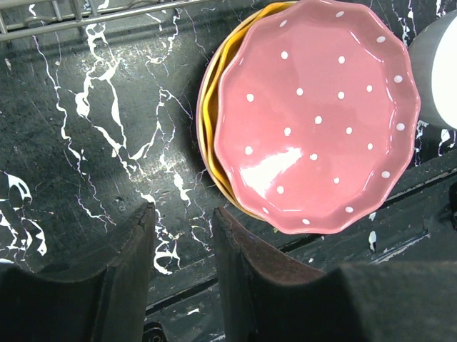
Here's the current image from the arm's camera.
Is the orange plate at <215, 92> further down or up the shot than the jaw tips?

Up.

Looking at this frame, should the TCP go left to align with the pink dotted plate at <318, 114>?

No.

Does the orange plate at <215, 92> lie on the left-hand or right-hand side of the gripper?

Right.

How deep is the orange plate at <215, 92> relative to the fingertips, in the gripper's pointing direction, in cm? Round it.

12 cm.

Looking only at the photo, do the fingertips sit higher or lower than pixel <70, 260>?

Higher.

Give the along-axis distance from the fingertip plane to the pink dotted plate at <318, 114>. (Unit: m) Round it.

0.13 m.

